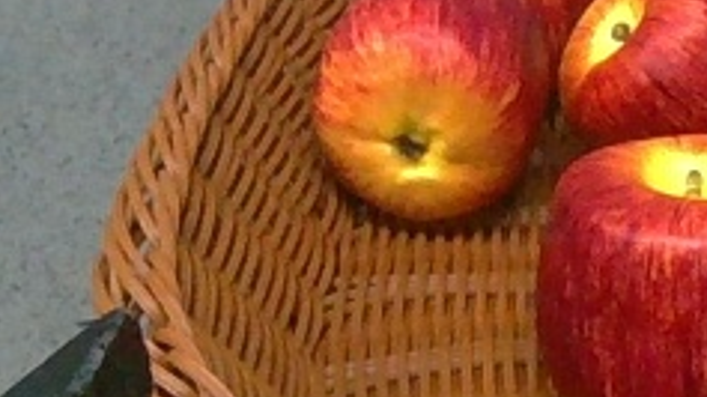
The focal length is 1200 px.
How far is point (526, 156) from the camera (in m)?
0.33
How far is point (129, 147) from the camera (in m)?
0.39
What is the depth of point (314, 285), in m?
0.31
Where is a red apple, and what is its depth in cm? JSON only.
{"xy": [440, 64], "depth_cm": 30.8}
